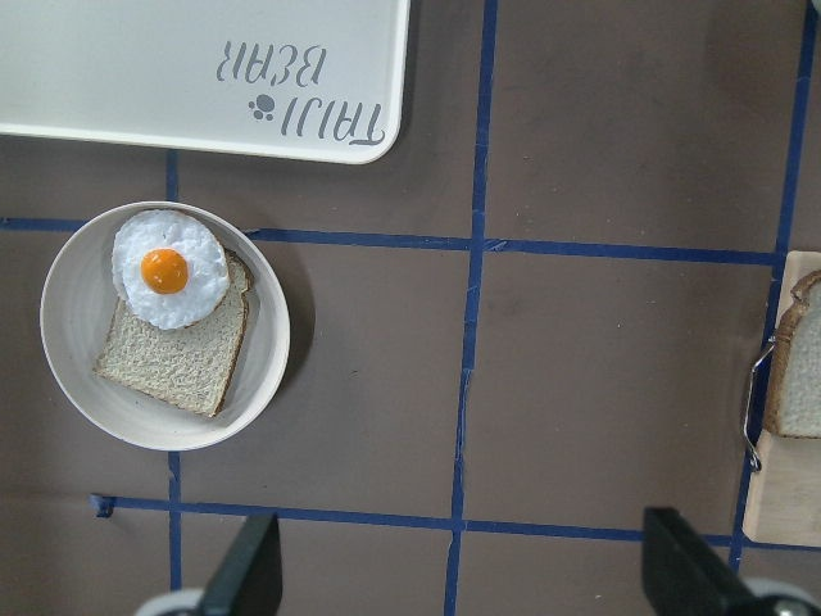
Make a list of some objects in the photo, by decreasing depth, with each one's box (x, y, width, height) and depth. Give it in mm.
wooden cutting board: [743, 252, 78, 295], 481 mm
white plate: [40, 201, 250, 249], 479 mm
bread slice: [94, 250, 159, 167], 477 mm
white tray: [0, 0, 410, 163], 458 mm
fried egg: [112, 209, 118, 121], 450 mm

